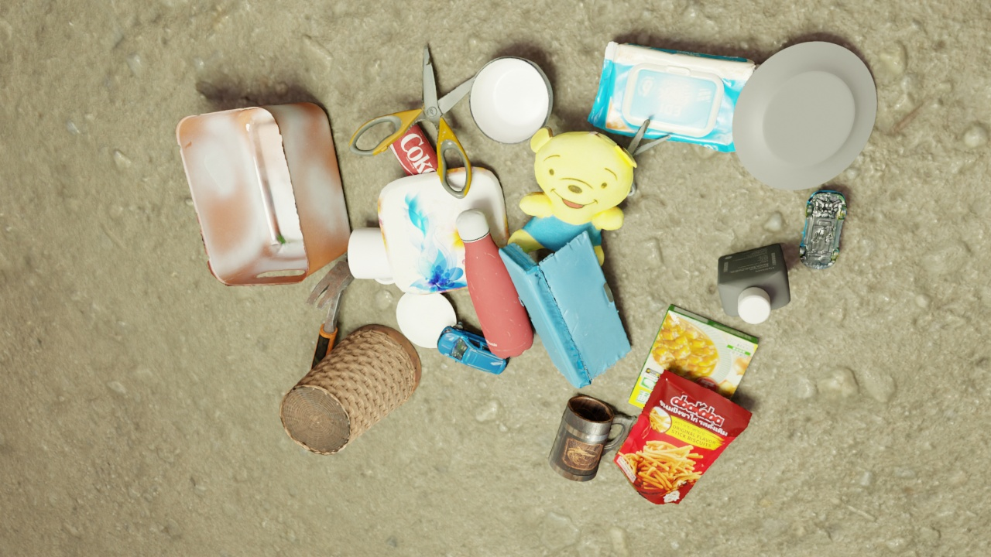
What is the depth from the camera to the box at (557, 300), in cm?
101.9
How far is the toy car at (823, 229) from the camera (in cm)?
91.9
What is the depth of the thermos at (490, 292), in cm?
104.1
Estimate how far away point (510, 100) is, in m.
0.94
